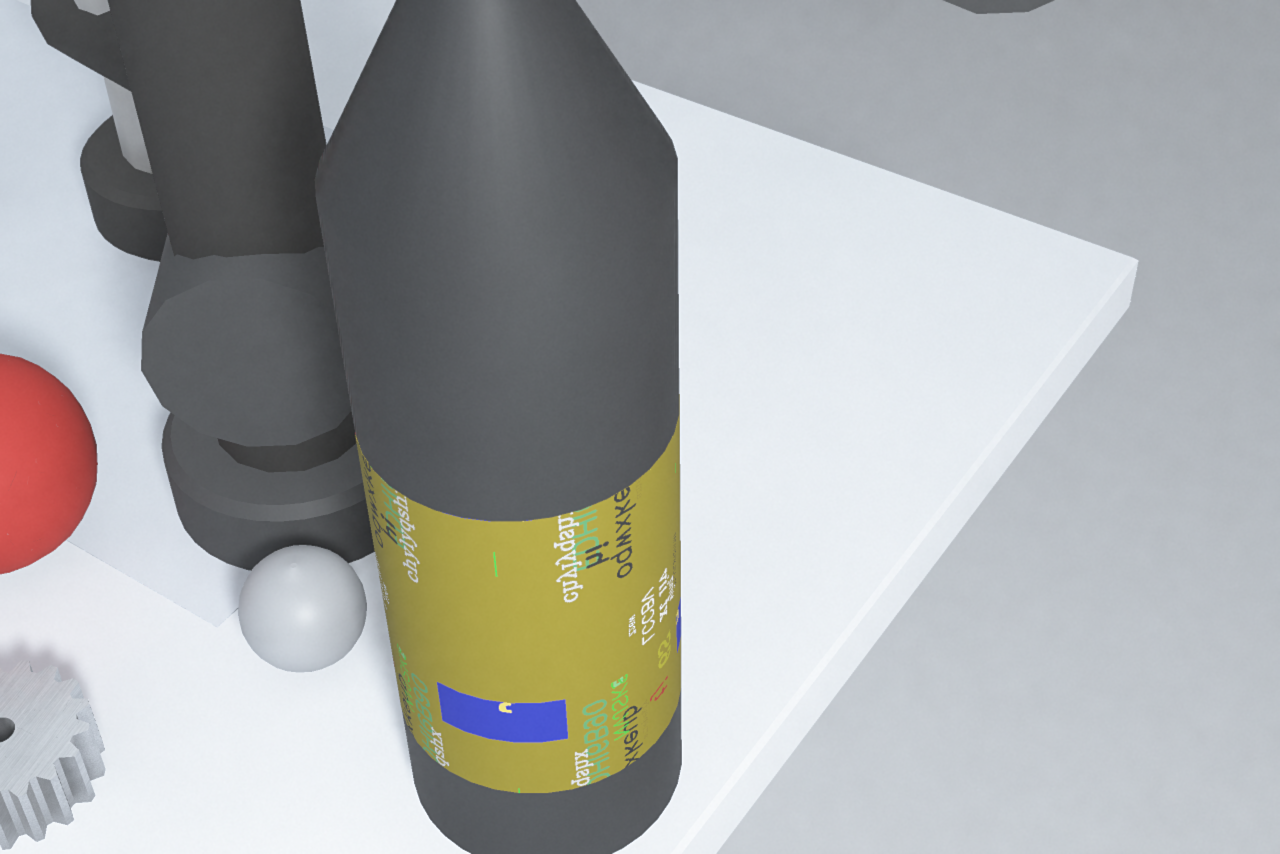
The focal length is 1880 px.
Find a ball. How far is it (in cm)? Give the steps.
Pixel: (302, 608)
Endpoints: (238, 609), (366, 609)
Span in the image = 366 − 238 = 128 px
Actual span ≈ 4.2 cm
Depth = focal length × actual span / span in the image = 1880 × 4.2 / 128 = 61.7 cm
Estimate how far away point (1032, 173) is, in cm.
206.2
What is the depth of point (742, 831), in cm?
144.3
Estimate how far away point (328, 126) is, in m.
0.884
